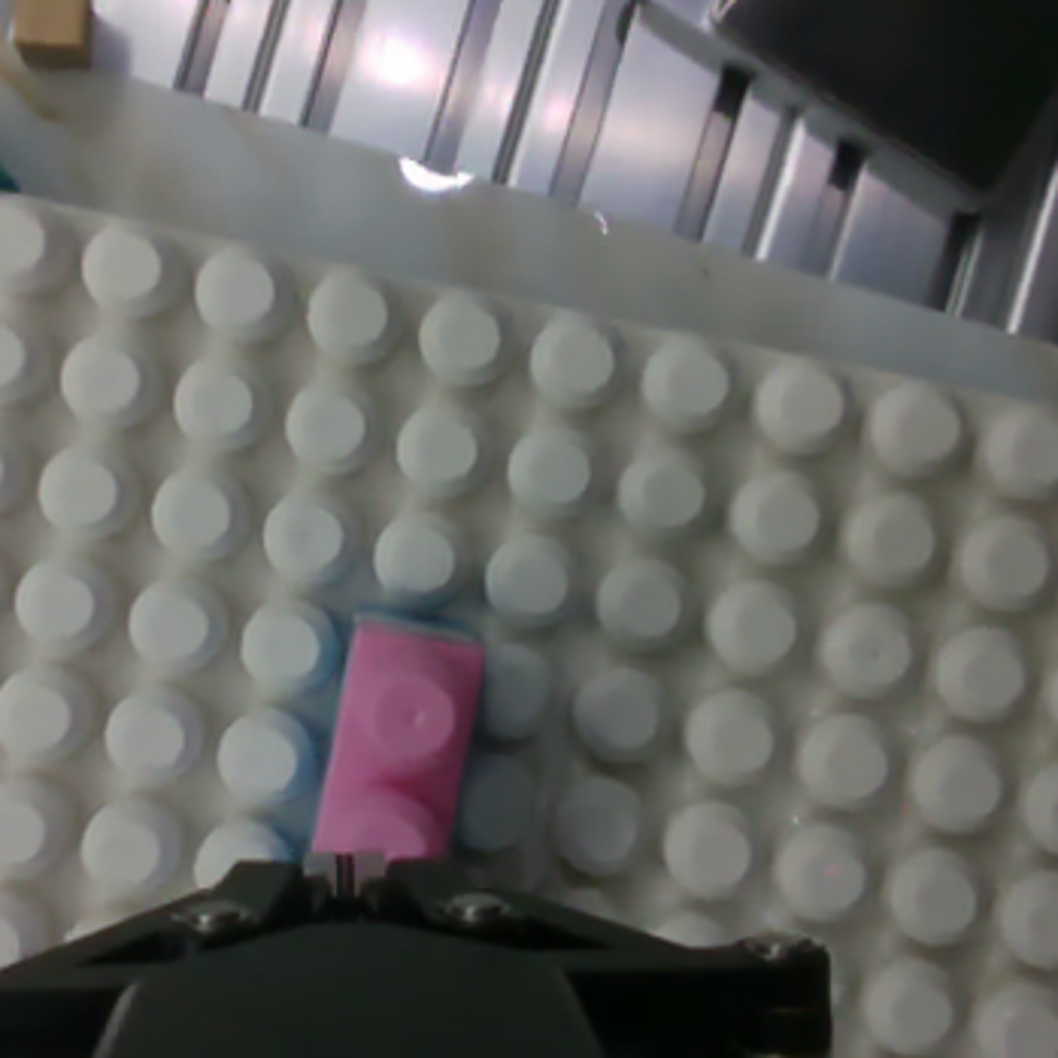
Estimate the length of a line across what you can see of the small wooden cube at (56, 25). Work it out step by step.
Actual span ≈ 2.2 cm
Edges: (13, 25), (89, 25)
Apparent span = 89 − 13 = 76 px
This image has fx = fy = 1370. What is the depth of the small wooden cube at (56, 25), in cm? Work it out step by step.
Depth = focal length × actual span / apparent span = 1370 × 2.2 / 76 = 39.7 cm
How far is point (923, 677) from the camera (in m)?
0.384
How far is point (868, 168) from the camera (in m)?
0.428
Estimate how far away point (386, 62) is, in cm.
42.7
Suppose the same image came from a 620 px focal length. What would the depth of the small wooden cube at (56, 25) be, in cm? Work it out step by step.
Depth = focal length × actual span / apparent span = 620 × 2.2 / 76 = 17.9 cm
